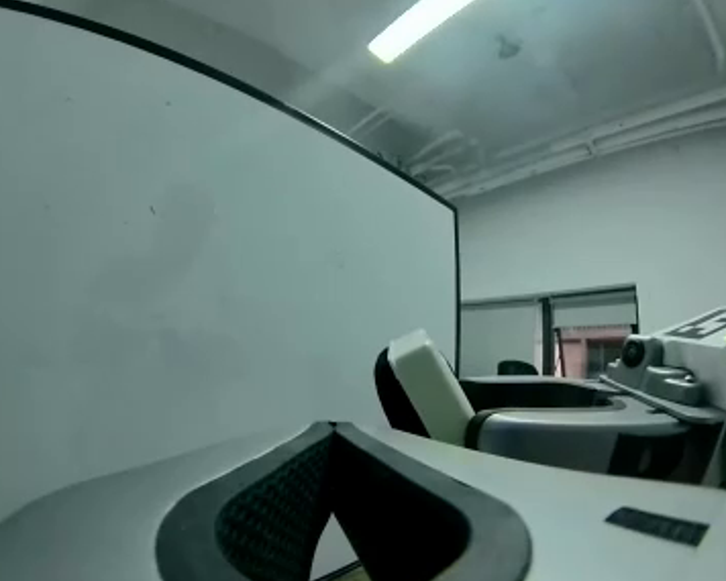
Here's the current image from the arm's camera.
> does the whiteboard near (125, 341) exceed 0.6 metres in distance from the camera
No.
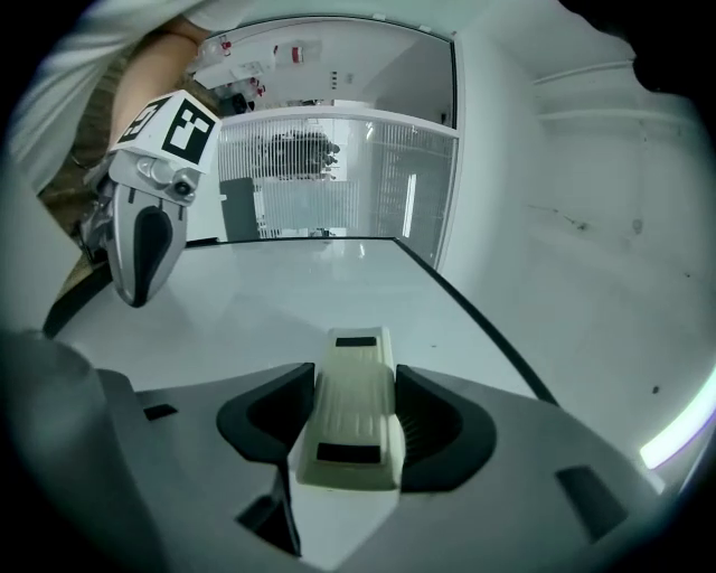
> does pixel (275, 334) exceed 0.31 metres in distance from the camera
No.
